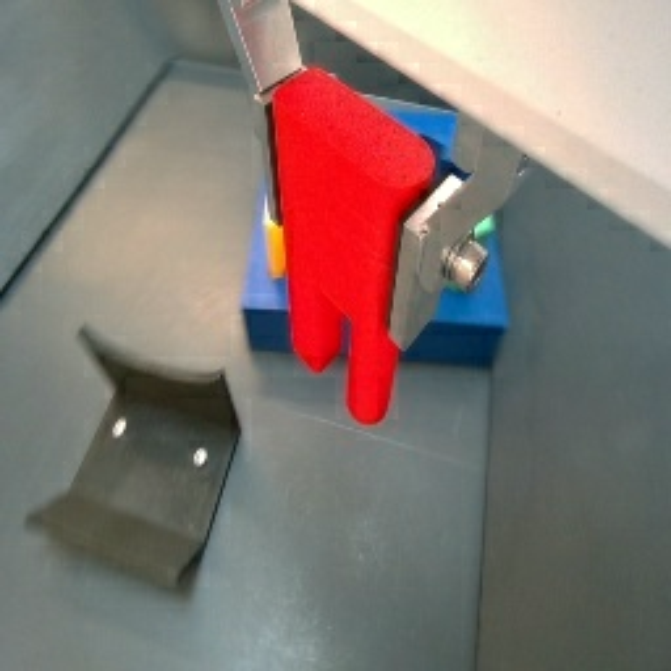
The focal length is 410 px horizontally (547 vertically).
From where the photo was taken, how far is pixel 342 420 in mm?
361

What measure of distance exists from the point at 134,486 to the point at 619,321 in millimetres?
386

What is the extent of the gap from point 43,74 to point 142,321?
28.6 centimetres

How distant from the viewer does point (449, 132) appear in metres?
0.459

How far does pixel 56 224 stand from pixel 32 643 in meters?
0.338

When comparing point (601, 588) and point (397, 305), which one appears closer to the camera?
point (397, 305)

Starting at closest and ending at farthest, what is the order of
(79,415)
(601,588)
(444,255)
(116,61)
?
(444,255) < (601,588) < (79,415) < (116,61)

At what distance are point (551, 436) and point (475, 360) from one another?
0.090 m

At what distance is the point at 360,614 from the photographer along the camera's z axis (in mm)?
294

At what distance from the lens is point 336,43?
55.4cm

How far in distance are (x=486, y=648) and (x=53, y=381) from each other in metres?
0.401

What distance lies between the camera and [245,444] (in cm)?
35.2

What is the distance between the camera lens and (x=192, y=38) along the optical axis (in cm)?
60.6

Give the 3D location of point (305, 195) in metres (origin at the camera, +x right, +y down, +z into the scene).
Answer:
(-0.007, -0.034, 0.132)

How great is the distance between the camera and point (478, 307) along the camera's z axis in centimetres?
34.9

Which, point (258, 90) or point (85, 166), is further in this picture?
point (85, 166)

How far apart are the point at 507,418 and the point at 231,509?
23.2 cm

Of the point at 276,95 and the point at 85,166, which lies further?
the point at 85,166

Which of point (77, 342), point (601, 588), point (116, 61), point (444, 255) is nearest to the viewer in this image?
point (444, 255)

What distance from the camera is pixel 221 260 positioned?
0.445 m

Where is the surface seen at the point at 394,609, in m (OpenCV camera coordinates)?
(0.049, 0.149, 0.295)

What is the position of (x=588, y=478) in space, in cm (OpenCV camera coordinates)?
(17.3, 7.1, 26.9)

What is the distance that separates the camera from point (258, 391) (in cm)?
37.4
